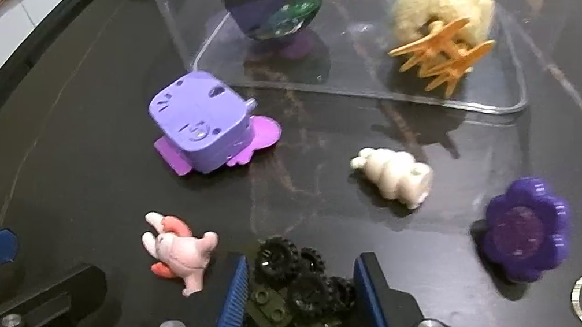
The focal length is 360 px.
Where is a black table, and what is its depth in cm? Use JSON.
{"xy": [49, 149], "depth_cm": 20.9}
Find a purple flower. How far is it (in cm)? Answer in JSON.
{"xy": [527, 229], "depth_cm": 11.1}
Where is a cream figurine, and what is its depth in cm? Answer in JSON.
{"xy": [394, 177], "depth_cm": 14.3}
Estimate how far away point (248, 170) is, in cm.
17.4
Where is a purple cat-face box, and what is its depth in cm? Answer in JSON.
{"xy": [200, 129], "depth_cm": 15.8}
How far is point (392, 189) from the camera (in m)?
0.145
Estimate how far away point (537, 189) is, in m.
0.111
